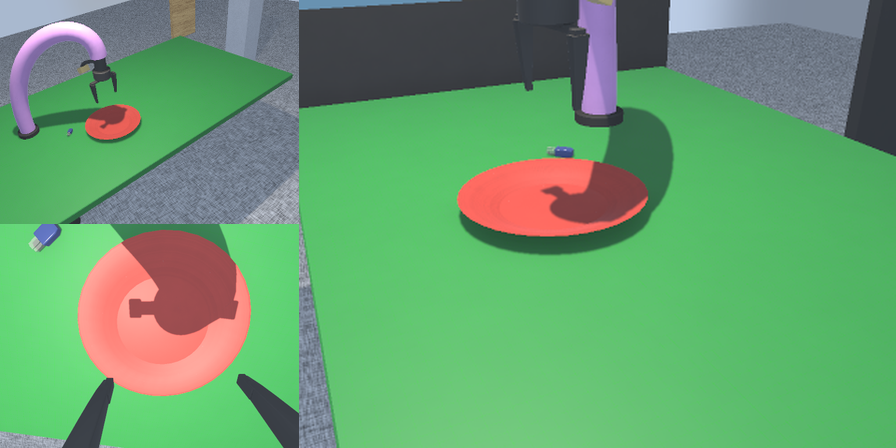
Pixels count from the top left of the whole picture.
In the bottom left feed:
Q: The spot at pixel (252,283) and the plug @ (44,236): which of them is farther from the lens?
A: the spot at pixel (252,283)
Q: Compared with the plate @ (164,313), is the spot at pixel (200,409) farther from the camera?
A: yep
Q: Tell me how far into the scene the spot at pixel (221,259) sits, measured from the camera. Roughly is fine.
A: 8 inches
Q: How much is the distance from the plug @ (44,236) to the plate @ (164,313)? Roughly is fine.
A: 7 inches
